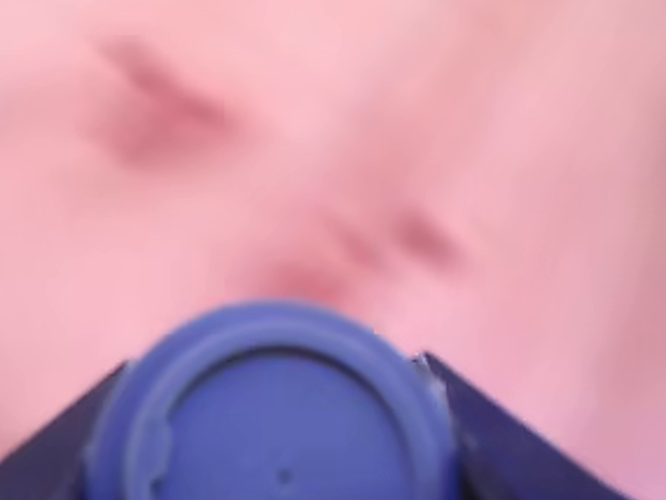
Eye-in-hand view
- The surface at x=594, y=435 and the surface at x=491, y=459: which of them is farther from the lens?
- The surface at x=594, y=435
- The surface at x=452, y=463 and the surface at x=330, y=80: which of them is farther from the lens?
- The surface at x=330, y=80
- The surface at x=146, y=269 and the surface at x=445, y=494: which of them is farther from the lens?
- The surface at x=146, y=269
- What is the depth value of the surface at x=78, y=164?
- Approx. 31 cm
